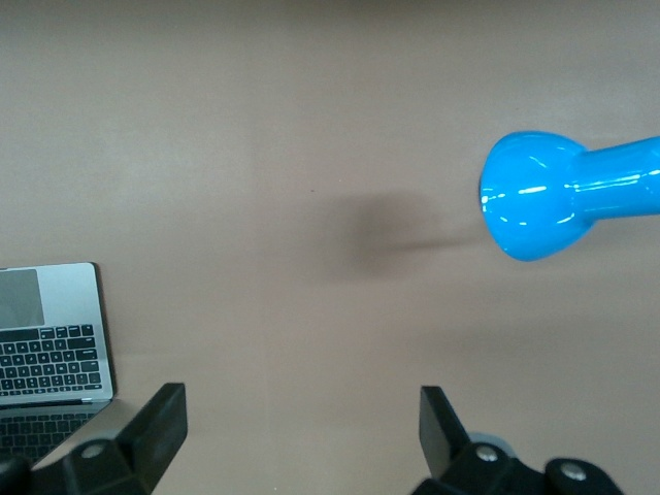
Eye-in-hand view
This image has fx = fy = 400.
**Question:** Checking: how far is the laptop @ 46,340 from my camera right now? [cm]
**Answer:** 58.8

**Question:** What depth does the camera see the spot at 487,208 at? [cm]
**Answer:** 36.3

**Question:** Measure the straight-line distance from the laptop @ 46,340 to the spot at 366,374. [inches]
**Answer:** 18.9

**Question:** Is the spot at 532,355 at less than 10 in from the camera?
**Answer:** no

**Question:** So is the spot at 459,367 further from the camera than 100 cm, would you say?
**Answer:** no

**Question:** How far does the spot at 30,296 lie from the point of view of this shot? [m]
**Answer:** 0.580

